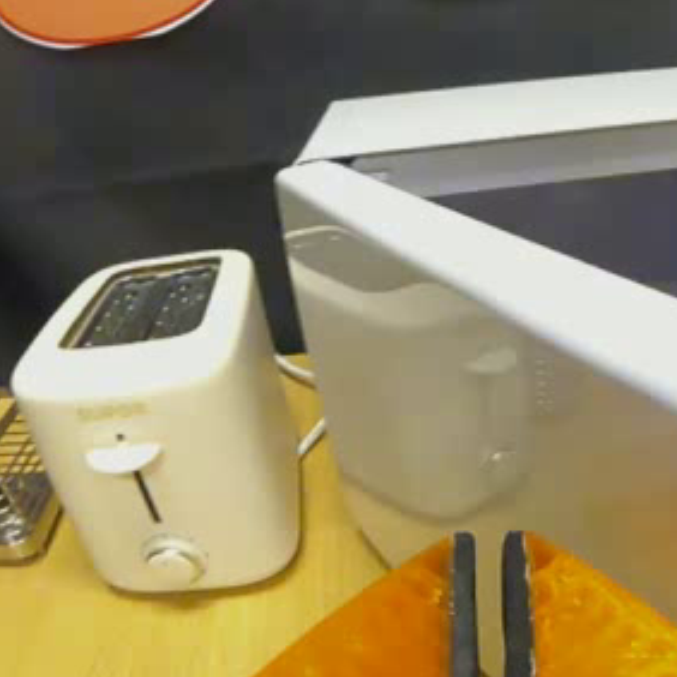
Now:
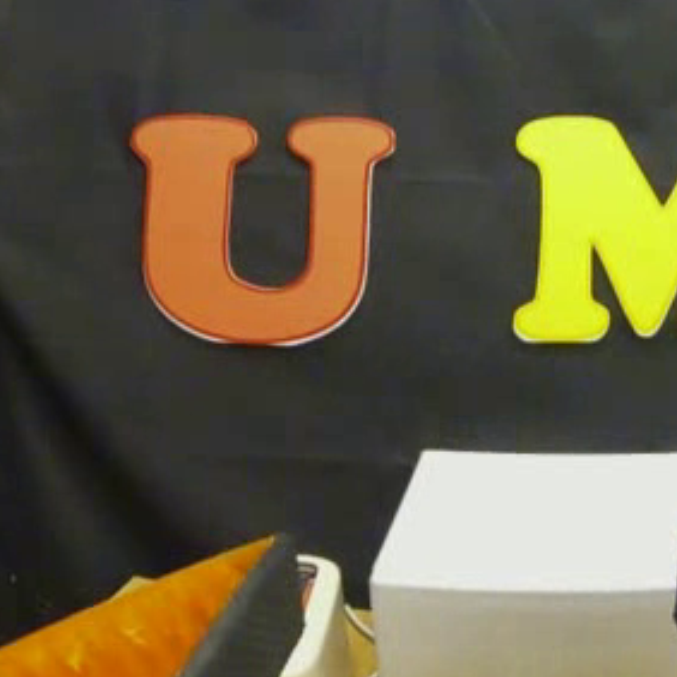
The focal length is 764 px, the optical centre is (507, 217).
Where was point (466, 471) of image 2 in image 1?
[382, 108]
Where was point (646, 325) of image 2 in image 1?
out of view
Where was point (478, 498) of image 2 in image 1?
[402, 124]
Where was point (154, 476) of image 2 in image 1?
[9, 226]
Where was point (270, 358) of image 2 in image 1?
[133, 56]
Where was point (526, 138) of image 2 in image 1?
out of view
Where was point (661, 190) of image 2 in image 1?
out of view
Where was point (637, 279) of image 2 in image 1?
out of view
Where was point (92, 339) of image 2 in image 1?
out of view
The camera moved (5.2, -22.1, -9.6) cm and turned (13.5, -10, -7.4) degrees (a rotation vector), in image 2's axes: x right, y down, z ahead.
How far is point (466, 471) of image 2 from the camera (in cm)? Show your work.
In image 1: (382, 108)
Lens distortion: too large to triangulate
Depth by eye ~ 63.3 cm
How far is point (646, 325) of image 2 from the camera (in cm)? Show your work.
In image 1: out of view, so can't triangulate
Depth by eye ~ 87.2 cm
